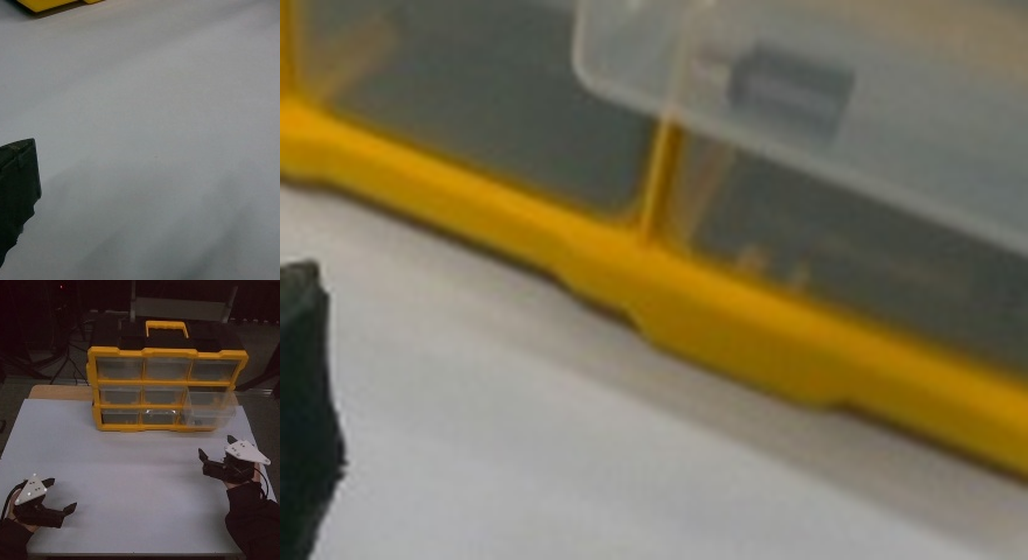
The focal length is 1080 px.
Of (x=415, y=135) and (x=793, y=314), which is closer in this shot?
(x=793, y=314)

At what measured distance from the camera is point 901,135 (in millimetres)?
163

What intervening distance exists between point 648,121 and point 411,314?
0.085 m

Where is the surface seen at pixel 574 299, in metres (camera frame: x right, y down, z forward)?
(-0.023, 0.006, 0.314)

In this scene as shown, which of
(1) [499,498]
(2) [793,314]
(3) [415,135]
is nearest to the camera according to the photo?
(1) [499,498]

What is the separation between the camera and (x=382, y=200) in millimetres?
332

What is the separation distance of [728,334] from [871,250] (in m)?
0.045

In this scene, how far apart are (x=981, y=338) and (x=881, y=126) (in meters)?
0.130

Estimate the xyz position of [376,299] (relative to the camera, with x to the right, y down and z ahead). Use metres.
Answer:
(-0.077, 0.005, 0.301)

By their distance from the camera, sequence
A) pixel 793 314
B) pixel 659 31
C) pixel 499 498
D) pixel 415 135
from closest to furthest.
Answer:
pixel 659 31
pixel 499 498
pixel 793 314
pixel 415 135

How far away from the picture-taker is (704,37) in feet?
0.543

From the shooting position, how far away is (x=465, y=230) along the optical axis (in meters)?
0.312

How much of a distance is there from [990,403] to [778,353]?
5.6 centimetres

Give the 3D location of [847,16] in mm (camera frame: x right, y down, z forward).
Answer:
(28, -38, 155)

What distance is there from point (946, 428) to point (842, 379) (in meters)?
0.030

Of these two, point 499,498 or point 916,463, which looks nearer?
point 499,498

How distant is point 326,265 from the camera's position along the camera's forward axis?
12.10 inches

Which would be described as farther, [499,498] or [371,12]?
[371,12]

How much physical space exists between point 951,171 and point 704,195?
125 mm

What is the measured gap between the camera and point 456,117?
303 mm

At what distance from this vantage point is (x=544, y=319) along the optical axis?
1.003ft

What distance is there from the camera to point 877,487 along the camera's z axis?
278 millimetres

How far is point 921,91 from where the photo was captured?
0.157 metres
